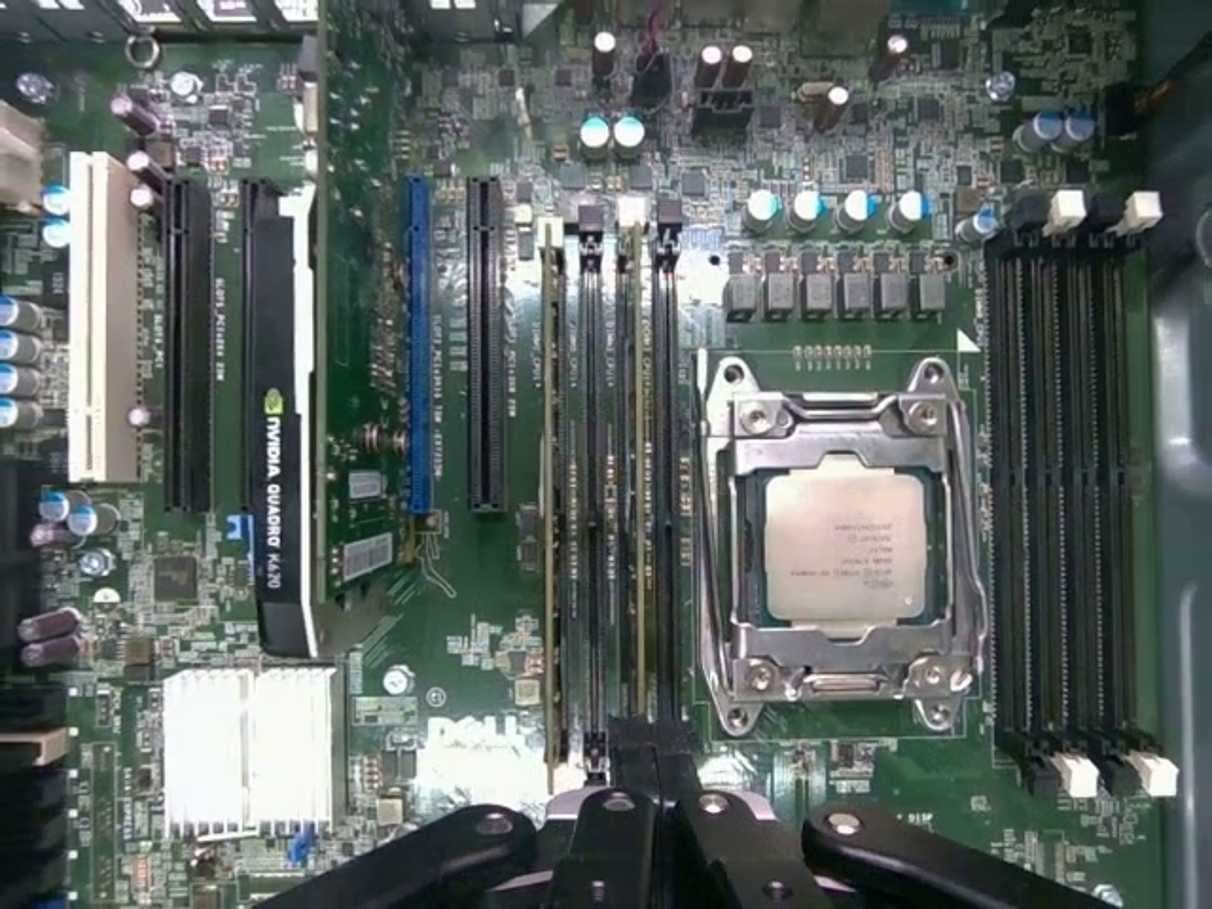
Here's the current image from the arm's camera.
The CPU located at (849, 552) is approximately 4.4 centimetres in width.
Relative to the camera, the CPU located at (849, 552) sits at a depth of 20.0 centimetres.
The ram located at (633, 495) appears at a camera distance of 20.6 centimetres.
